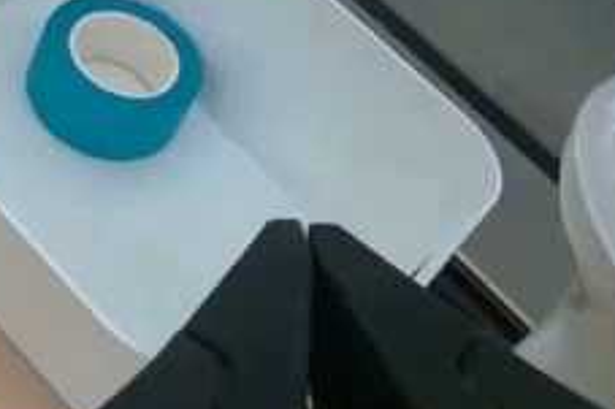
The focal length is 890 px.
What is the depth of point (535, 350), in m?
0.21
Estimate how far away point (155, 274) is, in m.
0.30
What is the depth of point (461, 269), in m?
0.34
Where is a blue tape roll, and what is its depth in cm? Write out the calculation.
Location: (117, 66)
Edge pixels: (40, 41), (185, 113)
Size in pixels = √((185 − 40)² + (113 − 41)²) = 162 px
Real size ≈ 5.9 cm
Depth = focal length × real size / size in pixels = 890 × 5.9 / 162 = 32.4 cm
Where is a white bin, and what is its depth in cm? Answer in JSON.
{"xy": [88, 242], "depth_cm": 30.2}
